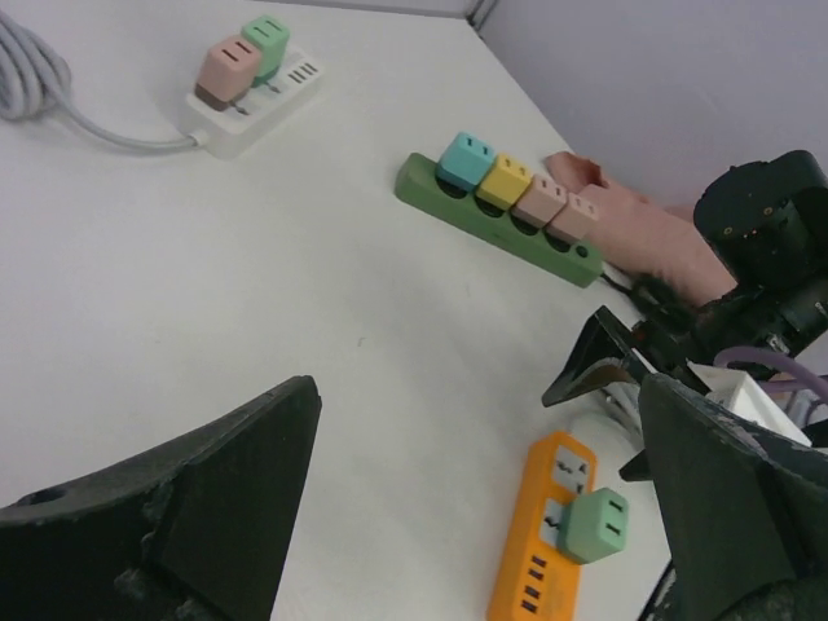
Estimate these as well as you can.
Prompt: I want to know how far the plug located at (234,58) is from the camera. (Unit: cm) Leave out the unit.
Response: 41.5

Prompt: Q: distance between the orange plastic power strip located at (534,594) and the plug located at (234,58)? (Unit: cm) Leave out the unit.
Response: 44.0

